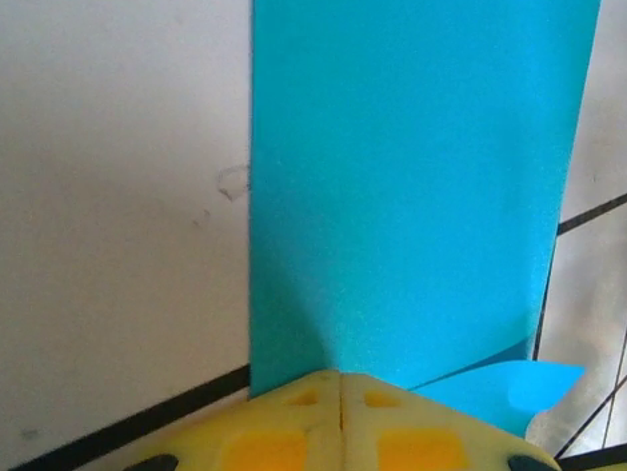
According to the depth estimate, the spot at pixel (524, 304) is 0.147 meters from the camera.
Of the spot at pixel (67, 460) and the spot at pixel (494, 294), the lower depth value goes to the spot at pixel (67, 460).
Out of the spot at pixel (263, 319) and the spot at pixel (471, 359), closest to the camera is the spot at pixel (263, 319).
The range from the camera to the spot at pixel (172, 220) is 0.066 meters.
